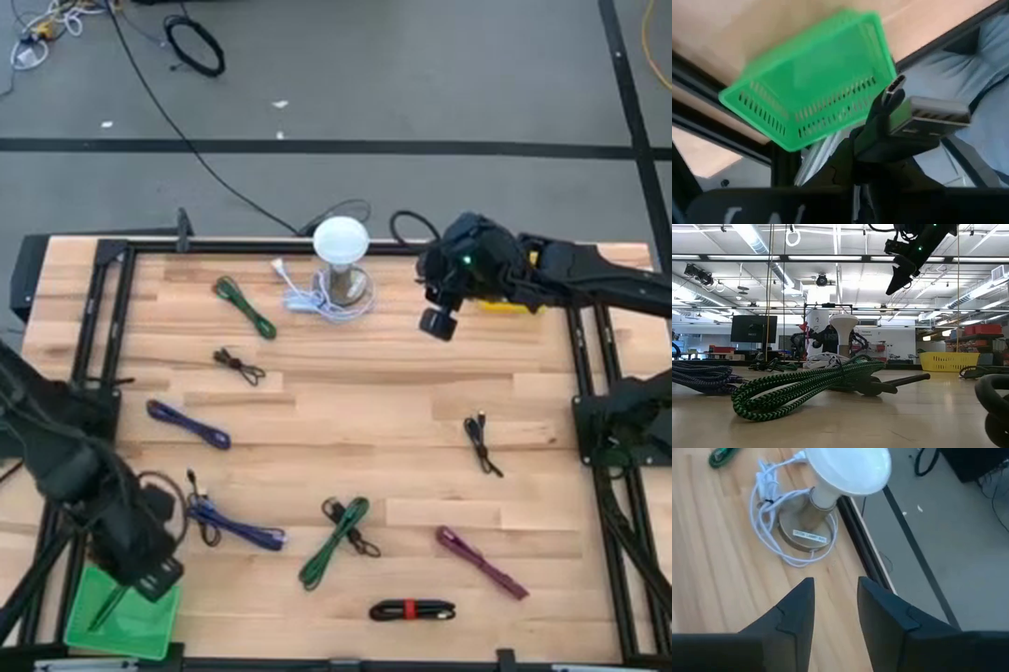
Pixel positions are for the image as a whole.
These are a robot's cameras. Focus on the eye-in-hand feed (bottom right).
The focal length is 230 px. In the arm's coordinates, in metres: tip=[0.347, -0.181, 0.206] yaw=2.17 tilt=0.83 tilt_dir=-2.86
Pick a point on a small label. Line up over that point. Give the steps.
Small label: pixel (808, 536)
Where the gripper would land: (770, 624)
Gap right in the picture ≈ 0.044 m
Gap up in the picture ≈ 0.128 m
Picture right, in the arm's axes = (cos(yaw), sin(yaw)) = (cos(2.17), sin(2.17)) = (-0.564, 0.826)
Picture up, in the arm's axes = (-sin(yaw), cos(yaw)) = (-0.826, -0.564)
Move = gap right × picture right + gap up × picture up = 0.044 × (-0.564, 0.826) + 0.128 × (-0.826, -0.564) = (-0.131, -0.036) m
Target = tip + move = (0.347, -0.181) + (-0.131, -0.036) = (0.216, -0.217) m
Length of the move = √((-0.131)² + (-0.036)²) = 0.136 m
Lined up to begin with (within 0.02 m)? 0.136 ≥ 0.02, so no
